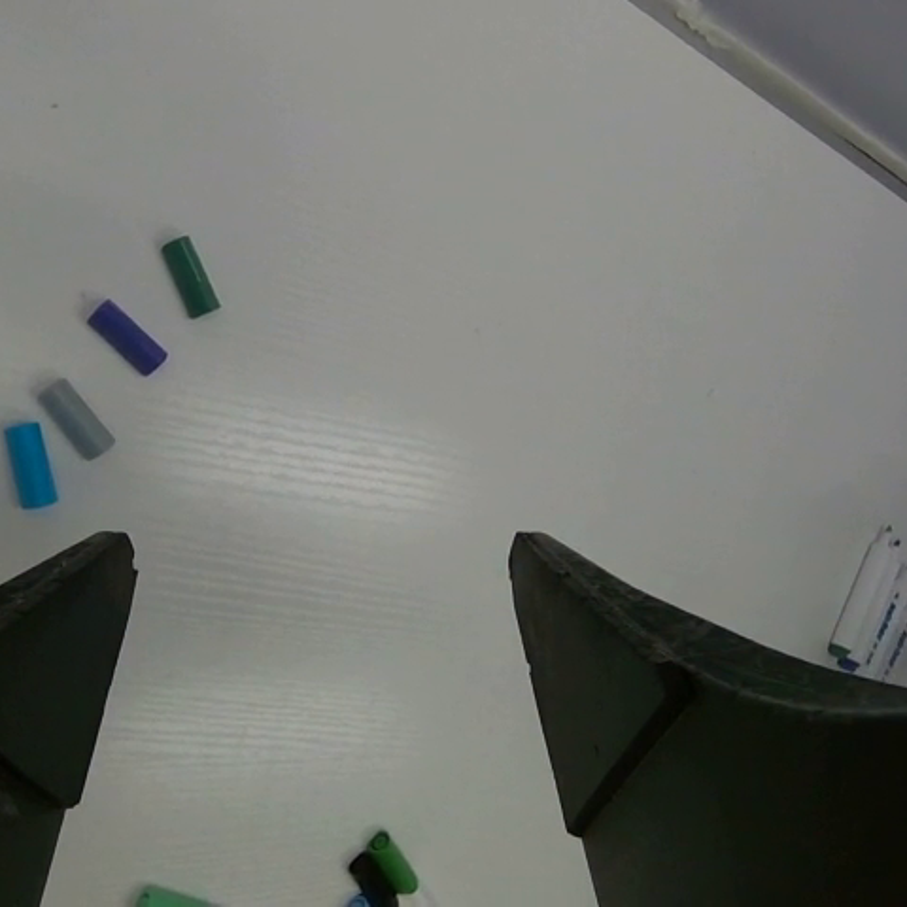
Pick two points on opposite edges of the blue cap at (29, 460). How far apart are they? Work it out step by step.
Actual size ~ 3.0 cm
Edges: (21, 424), (41, 507)
Size in pixels = sqrt((41 - 21)**2 + (507 - 424)**2) = 85 px
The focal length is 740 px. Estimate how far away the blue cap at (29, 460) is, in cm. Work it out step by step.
Distance = focal length * actual size / size in pixels = 740 * 3.0 / 85 = 26.1 cm
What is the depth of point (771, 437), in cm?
47.9
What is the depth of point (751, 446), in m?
0.47
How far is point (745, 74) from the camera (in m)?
0.46
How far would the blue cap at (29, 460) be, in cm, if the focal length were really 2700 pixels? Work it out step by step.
Distance = focal length * actual size / size in pixels = 2700 * 3.0 / 85 = 95.3 cm
